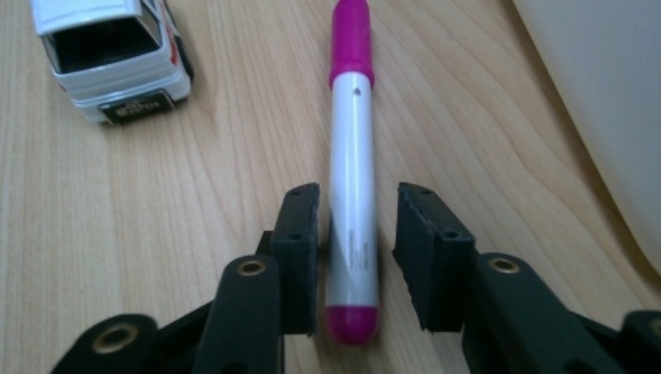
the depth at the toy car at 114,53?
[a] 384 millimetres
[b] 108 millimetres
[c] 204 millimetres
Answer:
b
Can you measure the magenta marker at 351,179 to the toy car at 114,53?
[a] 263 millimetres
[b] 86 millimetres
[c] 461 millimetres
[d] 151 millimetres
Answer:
b
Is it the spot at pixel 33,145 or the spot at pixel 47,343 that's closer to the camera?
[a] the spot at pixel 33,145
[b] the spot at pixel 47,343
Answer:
b
